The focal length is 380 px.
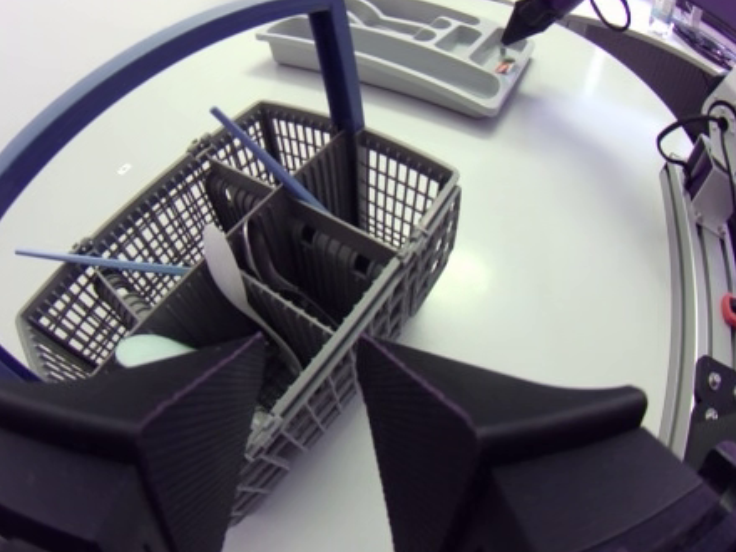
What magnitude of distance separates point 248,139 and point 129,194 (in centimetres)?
28.8

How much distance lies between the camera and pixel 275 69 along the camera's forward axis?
491mm

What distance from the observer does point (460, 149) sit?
0.381 meters

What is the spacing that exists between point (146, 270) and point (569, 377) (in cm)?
29.4

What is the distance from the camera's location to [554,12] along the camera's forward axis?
0.326 m

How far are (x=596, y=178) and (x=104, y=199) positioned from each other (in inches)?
22.13

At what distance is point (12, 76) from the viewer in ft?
1.087

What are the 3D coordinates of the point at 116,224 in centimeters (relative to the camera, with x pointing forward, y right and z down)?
(18.1, -14.3, -2.8)

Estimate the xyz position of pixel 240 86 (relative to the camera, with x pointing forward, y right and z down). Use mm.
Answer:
(467, -176, -270)

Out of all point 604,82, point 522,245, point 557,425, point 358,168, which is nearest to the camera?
point 557,425

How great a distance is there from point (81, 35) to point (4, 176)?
65.5cm

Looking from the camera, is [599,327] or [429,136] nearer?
[599,327]

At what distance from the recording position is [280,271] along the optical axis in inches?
8.81

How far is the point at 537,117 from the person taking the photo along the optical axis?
0.421 m

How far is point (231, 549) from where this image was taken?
0.611 feet

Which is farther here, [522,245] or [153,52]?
[522,245]

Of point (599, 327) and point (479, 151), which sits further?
point (479, 151)

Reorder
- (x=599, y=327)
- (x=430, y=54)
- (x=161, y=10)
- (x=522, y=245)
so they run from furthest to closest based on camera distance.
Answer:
(x=161, y=10) > (x=430, y=54) > (x=522, y=245) > (x=599, y=327)

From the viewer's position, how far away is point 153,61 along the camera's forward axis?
3.37 inches

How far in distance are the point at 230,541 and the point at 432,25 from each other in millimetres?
683

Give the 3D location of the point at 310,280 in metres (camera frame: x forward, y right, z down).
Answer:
(0.239, -0.037, 0.003)

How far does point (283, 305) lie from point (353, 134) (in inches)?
4.43

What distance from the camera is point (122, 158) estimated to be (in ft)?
1.284
